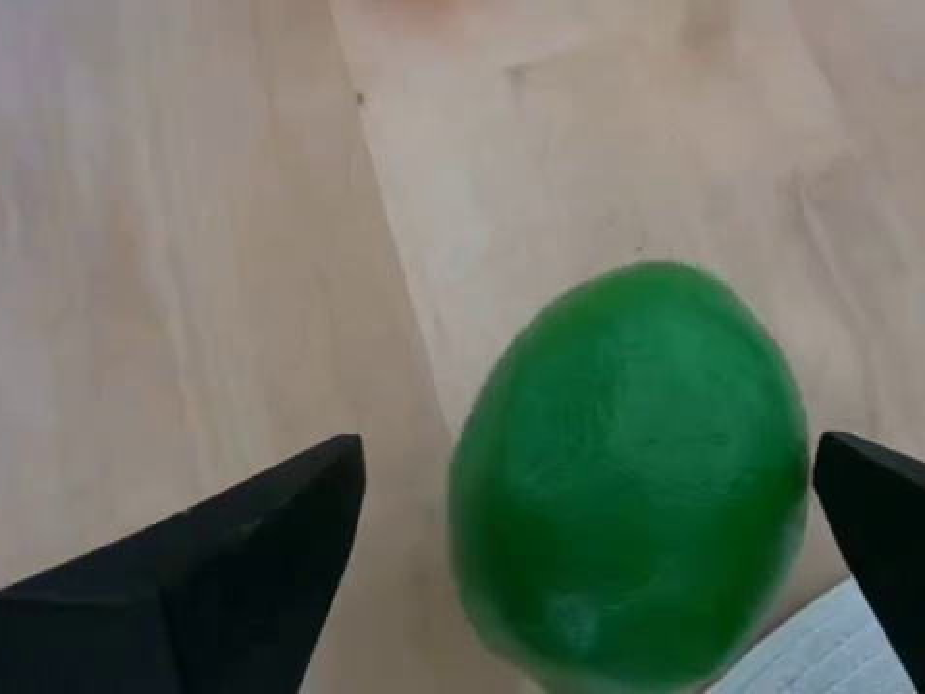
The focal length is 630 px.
**Question:** distance from fingertips to the green fruit in centimeters? Digits only.
**Answer:** 0.9

